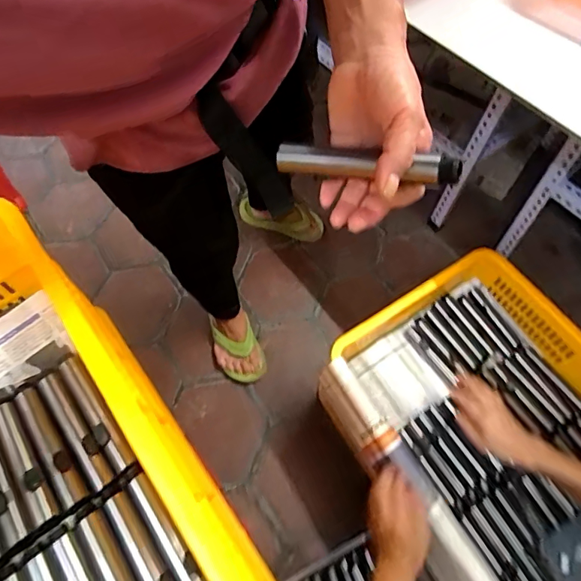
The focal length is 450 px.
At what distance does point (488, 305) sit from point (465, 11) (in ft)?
2.11

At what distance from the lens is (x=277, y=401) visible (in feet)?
3.65

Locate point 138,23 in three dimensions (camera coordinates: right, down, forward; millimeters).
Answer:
(-85, -150, 228)

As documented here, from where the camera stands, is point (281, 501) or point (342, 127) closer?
point (342, 127)

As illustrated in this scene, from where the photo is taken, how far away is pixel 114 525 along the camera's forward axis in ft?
1.55

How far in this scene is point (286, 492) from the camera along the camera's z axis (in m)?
1.02

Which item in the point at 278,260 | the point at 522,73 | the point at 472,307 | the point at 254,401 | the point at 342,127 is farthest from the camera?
the point at 278,260

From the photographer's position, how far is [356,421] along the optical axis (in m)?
0.81

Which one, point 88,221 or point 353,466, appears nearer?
point 353,466

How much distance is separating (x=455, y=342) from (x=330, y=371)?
0.30 m

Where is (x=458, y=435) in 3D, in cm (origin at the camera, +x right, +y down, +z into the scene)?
(30.7, 25.6, 88.4)

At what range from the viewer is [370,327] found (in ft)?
2.79

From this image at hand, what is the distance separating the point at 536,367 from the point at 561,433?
12.0 centimetres

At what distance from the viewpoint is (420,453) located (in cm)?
87.7

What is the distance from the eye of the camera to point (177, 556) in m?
0.47

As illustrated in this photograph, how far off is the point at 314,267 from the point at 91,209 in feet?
2.28

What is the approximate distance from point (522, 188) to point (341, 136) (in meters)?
1.26

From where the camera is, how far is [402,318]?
96.9 cm

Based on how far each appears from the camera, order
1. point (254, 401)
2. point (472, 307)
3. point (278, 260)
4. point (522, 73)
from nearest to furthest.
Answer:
point (522, 73), point (472, 307), point (254, 401), point (278, 260)

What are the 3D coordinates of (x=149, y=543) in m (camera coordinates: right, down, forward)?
(-0.136, 0.236, 0.470)

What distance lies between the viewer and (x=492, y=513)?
2.772 feet

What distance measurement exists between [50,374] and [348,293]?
0.83m

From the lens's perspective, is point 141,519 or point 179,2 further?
point 141,519
